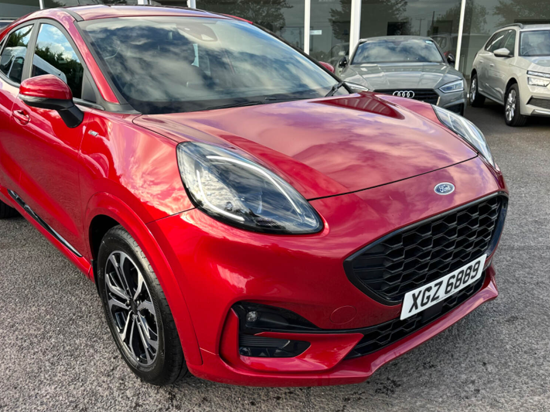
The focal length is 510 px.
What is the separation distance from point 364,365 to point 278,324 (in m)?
0.36

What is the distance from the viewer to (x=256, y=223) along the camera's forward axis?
62.5 inches

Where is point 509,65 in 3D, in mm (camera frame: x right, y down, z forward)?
(3571, -2137, 7829)

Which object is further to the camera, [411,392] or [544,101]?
[544,101]

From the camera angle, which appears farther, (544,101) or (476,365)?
(544,101)

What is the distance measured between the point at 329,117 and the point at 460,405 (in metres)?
1.28

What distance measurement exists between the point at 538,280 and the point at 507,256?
1.05ft

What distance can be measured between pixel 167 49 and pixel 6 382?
1.66 metres

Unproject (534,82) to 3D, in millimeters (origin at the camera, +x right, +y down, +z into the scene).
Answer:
(3580, -1701, 7073)

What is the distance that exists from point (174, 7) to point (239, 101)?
111 centimetres

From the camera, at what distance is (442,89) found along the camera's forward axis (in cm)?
650

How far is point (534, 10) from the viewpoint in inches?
518

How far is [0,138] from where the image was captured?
316 cm

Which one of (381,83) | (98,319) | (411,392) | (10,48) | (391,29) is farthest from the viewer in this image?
(391,29)

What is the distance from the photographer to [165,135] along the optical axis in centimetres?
185

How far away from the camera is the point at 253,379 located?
169 cm

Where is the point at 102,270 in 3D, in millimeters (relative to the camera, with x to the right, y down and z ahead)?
(-720, 269, 2122)

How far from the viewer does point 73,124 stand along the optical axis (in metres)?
2.21

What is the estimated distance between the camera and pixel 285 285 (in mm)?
1565

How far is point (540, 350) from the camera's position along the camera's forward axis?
2.24m

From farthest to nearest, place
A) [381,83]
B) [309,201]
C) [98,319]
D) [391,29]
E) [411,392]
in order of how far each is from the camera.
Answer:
[391,29] → [381,83] → [98,319] → [411,392] → [309,201]

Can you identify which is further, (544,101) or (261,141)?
(544,101)

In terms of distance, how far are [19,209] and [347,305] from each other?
2440 millimetres
